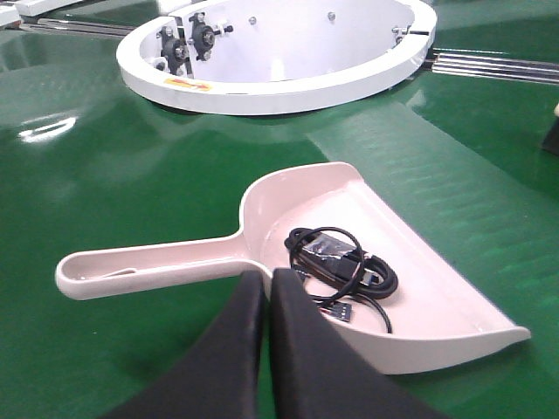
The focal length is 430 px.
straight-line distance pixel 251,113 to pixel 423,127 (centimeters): 23
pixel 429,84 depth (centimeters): 66
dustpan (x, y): 349,209
